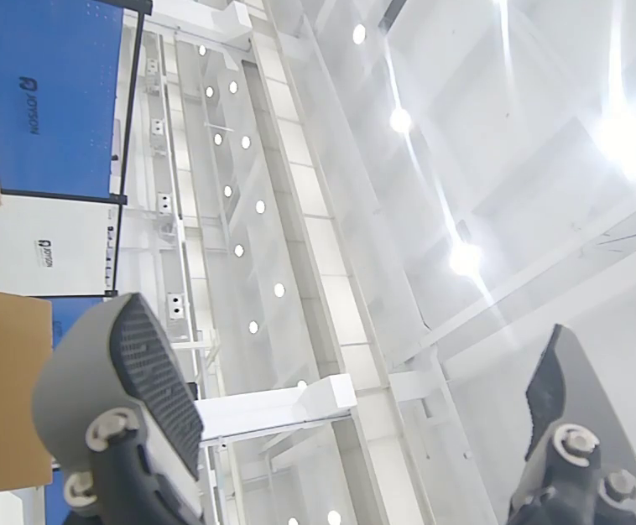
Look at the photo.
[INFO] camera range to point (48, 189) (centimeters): 289.0
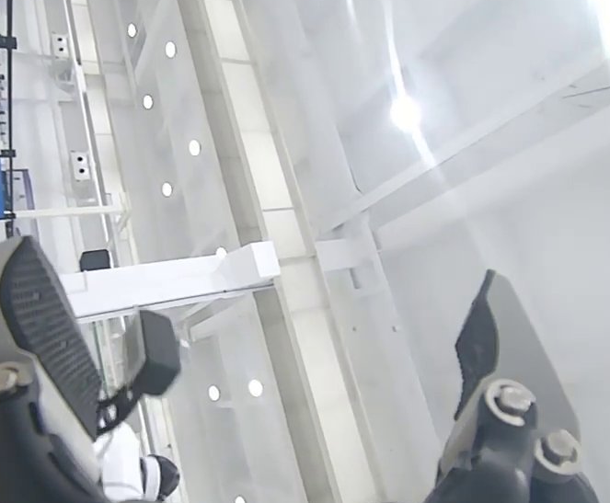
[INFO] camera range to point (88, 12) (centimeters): 632.3
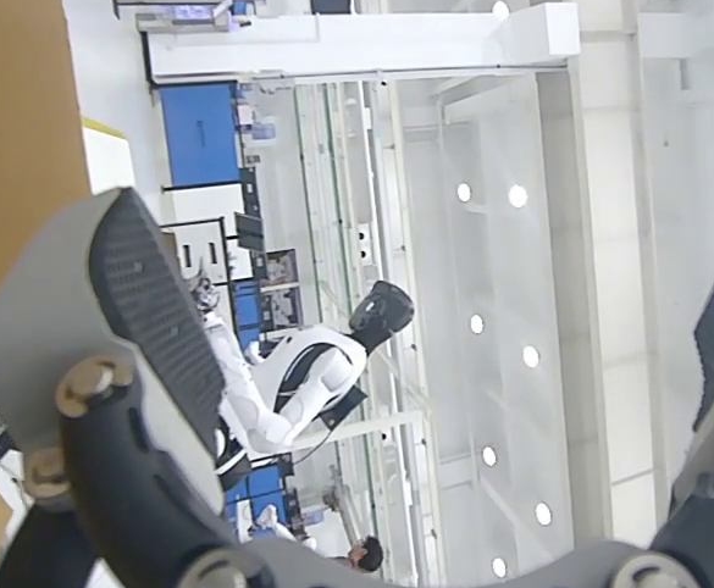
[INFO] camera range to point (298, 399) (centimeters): 191.5
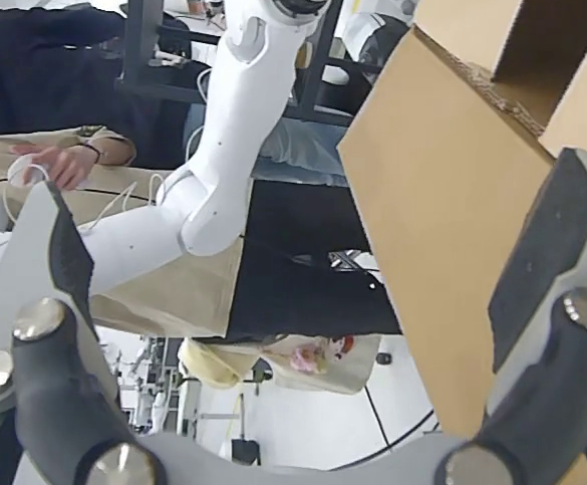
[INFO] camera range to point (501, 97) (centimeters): 24.3
